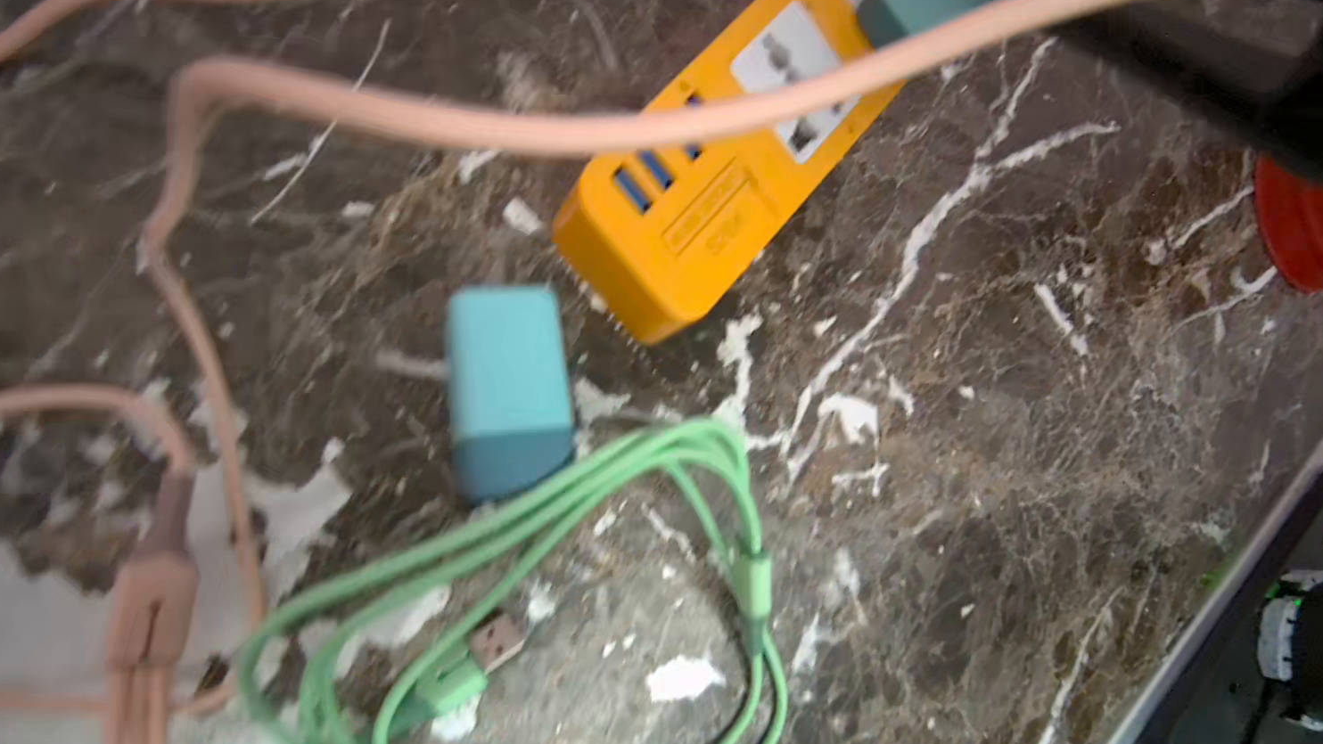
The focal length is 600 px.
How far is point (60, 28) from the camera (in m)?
0.145
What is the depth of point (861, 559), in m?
0.221
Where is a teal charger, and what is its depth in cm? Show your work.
Location: (511, 399)
Edges: (449, 396), (570, 388)
Size in pixels = √((570 - 449)² + (396 - 388)²) = 121 px
Real size ≈ 2.7 cm
Depth = focal length × real size / size in pixels = 600 × 2.7 / 121 = 13.4 cm
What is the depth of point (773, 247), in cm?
21.1
